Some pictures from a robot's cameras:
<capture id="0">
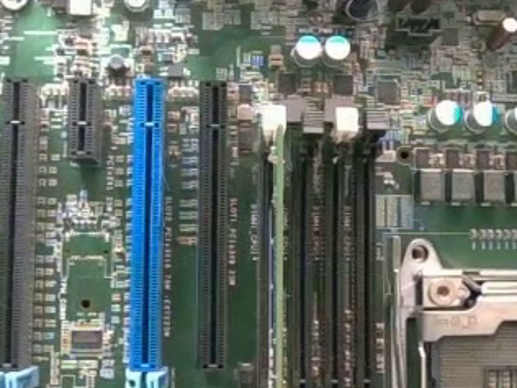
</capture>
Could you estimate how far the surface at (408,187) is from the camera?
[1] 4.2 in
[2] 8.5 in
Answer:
[2]
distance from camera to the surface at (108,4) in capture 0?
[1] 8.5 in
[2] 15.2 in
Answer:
[1]
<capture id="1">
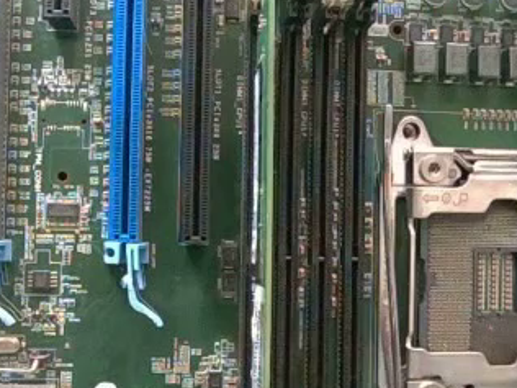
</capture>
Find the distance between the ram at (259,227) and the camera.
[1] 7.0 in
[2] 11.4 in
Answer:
[1]
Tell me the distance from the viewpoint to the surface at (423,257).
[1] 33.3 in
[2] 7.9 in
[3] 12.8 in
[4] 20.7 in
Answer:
[2]
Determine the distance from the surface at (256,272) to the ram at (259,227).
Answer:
0.5 in
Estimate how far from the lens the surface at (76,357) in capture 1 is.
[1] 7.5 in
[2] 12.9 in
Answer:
[1]
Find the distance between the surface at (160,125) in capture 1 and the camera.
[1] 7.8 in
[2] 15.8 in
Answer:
[1]
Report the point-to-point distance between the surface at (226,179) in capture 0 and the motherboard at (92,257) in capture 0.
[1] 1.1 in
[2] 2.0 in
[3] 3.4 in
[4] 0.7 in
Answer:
[2]
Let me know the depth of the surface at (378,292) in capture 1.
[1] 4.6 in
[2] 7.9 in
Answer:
[2]
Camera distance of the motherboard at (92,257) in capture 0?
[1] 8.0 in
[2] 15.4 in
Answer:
[1]
